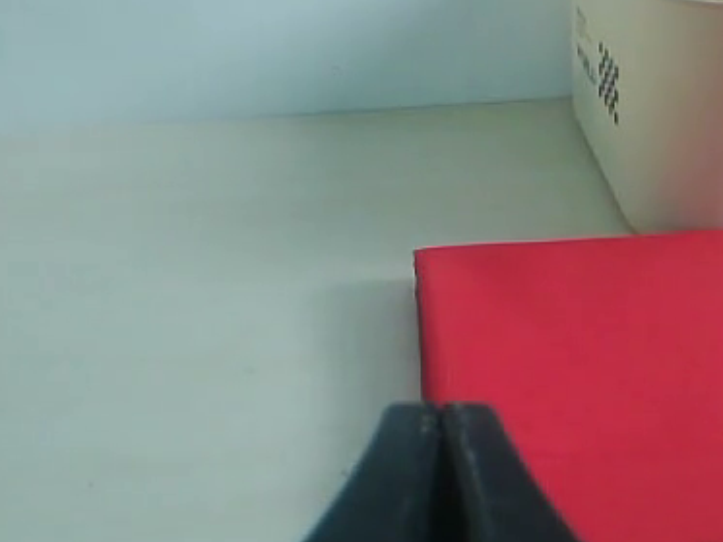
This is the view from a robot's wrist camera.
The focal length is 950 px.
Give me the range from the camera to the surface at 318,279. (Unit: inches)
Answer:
19.6 in
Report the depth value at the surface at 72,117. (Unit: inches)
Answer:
26.5 in
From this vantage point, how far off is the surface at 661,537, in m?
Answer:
0.319 m
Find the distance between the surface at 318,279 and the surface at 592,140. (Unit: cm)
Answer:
20.0 cm
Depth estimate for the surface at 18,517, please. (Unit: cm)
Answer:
37.7 cm
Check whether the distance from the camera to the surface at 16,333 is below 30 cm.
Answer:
No
